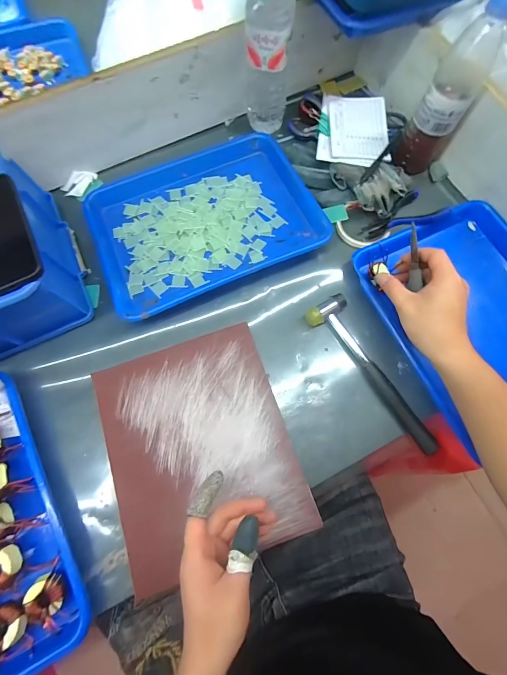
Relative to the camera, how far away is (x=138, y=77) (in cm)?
44.4

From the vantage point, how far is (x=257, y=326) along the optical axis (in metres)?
0.46

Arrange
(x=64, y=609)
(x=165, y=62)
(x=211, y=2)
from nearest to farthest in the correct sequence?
(x=64, y=609)
(x=165, y=62)
(x=211, y=2)

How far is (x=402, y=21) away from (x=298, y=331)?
48.1cm

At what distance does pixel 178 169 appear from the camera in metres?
0.54

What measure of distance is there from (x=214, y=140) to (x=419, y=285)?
43.9cm

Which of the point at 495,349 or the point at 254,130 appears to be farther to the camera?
the point at 254,130

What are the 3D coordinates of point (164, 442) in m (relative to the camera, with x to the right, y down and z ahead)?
(-0.117, 0.137, 0.408)

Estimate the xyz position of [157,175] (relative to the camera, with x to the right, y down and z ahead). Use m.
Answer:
(-0.163, -0.276, 0.533)

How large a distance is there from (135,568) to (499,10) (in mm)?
751

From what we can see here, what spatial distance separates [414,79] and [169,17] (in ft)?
1.33

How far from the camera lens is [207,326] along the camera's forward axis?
0.46 m

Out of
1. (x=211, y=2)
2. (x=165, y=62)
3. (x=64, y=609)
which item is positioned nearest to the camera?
(x=64, y=609)

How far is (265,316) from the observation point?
0.46m

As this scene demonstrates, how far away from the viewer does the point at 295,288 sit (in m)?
0.47

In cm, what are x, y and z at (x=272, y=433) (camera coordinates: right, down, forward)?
(2.5, 12.7, 41.3)

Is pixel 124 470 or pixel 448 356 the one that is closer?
pixel 448 356

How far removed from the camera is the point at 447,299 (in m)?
0.35

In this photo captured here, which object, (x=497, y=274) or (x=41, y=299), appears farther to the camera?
(x=497, y=274)

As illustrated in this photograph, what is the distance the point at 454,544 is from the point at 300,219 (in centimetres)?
96.8

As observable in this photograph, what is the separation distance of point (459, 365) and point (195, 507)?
324 millimetres

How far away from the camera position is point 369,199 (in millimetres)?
480

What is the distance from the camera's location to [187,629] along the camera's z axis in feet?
0.92
